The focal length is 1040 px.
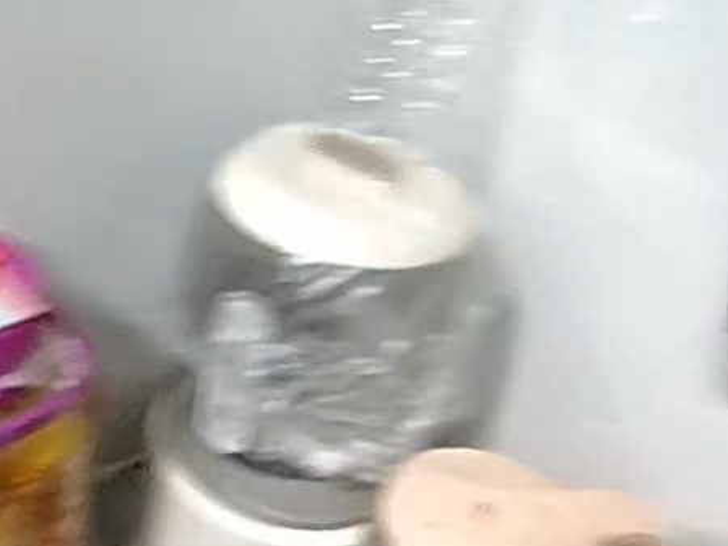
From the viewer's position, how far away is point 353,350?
0.64 metres

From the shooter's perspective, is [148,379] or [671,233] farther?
[148,379]

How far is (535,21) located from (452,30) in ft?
0.18

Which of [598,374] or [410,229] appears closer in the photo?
[410,229]

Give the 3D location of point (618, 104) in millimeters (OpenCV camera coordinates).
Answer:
(159, -109, 730)

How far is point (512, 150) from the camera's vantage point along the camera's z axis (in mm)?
768

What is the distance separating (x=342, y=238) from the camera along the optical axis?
63.0 cm

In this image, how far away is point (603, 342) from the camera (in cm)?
76.5

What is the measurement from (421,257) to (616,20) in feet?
0.70

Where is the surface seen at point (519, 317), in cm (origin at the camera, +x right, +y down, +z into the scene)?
(10.6, 3.3, 78.9)

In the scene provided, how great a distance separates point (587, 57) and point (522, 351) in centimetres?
21.0

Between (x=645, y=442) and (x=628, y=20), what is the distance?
27.8 cm

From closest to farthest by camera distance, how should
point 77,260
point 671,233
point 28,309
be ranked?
point 28,309, point 671,233, point 77,260

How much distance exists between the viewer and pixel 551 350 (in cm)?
78.3

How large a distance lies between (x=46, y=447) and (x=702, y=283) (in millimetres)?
430

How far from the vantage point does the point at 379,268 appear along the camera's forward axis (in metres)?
0.62

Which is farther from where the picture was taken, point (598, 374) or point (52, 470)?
point (598, 374)

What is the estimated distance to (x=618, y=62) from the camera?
0.72 metres

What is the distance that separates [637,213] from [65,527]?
43.2 cm

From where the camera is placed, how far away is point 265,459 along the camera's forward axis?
0.71 meters

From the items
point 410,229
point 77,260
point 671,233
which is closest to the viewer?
point 410,229

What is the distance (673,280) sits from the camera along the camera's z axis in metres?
0.74

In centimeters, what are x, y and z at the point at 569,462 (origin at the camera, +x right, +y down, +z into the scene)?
(13.9, 13.5, 77.9)
